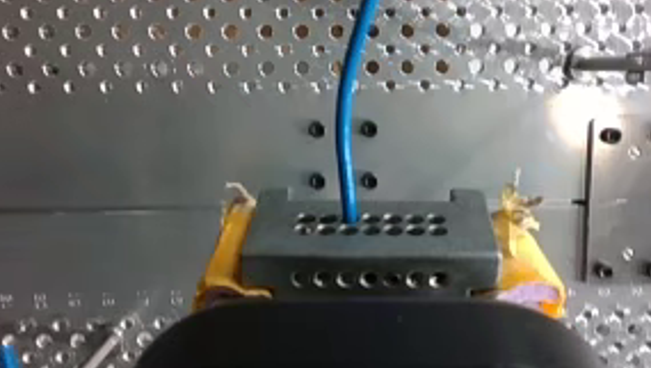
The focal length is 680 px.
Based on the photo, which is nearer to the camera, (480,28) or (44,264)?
(480,28)

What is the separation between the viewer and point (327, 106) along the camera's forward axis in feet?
1.282

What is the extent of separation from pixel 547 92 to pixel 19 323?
0.339 metres

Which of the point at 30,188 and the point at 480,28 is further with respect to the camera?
the point at 30,188

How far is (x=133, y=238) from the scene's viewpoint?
40.9cm

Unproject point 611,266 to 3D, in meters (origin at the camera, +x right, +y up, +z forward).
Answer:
(0.171, -0.049, 0.400)

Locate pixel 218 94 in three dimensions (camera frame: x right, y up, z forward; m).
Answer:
(-0.061, 0.050, 0.393)

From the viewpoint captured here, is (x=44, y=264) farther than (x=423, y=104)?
Yes

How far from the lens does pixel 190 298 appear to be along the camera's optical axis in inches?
16.32

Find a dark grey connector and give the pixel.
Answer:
[359,234]

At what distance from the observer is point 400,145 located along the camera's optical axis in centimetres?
39.4

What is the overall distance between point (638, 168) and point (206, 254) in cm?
25.7

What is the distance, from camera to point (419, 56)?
38.4 cm

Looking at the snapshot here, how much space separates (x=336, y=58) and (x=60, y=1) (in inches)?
6.05

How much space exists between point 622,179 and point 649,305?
0.267 feet

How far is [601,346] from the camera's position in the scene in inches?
16.12

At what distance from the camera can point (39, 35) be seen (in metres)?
0.390

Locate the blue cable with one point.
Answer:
[348, 78]

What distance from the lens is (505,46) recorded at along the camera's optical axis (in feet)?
1.252
